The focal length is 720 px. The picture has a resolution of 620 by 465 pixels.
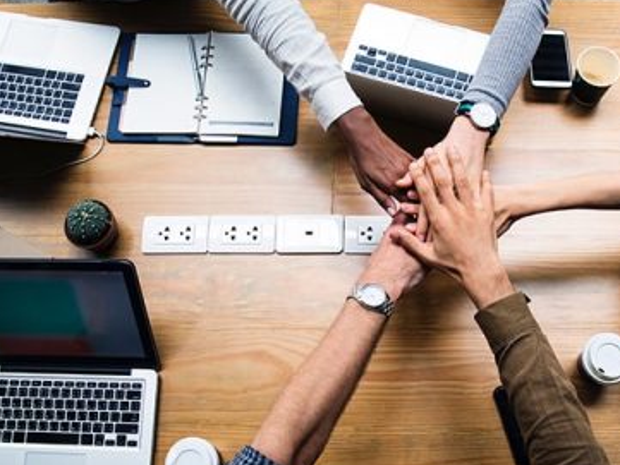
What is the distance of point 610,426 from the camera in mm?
1191

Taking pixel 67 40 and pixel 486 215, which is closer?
pixel 486 215

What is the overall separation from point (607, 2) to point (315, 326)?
0.89 m

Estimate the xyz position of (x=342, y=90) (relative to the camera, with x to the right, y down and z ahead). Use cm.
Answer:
(6, -26, 131)

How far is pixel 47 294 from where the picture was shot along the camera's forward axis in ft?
3.87

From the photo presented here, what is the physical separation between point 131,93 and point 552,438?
101cm

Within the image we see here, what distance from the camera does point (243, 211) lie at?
138 centimetres

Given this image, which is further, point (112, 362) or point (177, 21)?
point (177, 21)

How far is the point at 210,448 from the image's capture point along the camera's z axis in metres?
1.19

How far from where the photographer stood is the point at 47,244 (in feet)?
4.60

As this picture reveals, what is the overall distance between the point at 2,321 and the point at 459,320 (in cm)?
77

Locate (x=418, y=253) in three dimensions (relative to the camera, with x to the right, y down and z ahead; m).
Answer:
(0.19, 0.04, 1.24)

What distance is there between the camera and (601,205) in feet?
4.07

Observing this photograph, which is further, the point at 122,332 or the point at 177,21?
the point at 177,21

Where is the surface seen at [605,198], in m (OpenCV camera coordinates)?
(0.53, -0.06, 1.23)

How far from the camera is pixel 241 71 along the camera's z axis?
145cm

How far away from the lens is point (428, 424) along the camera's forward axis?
123cm

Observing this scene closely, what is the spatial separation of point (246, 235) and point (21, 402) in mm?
472

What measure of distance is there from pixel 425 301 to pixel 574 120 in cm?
47

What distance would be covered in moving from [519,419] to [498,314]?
6.3 inches

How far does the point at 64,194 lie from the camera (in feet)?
4.71
